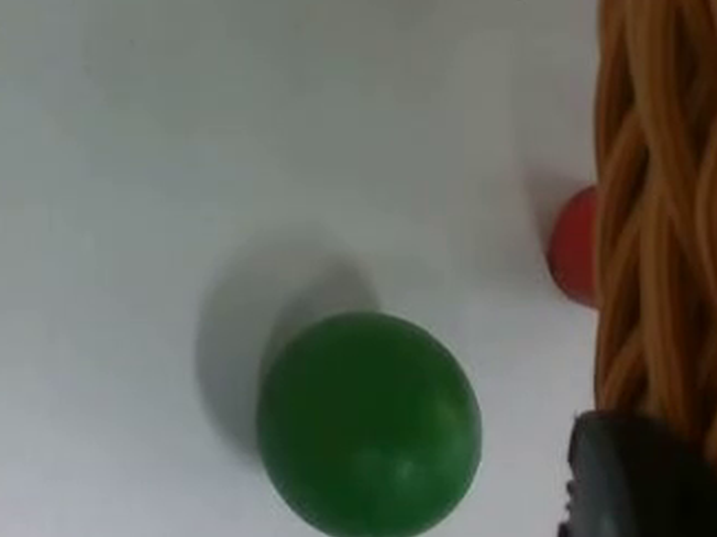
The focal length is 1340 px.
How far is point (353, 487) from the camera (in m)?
0.245
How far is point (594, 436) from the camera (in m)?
0.111
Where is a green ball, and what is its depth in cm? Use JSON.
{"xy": [366, 412], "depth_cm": 24.7}
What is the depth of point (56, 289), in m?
0.256
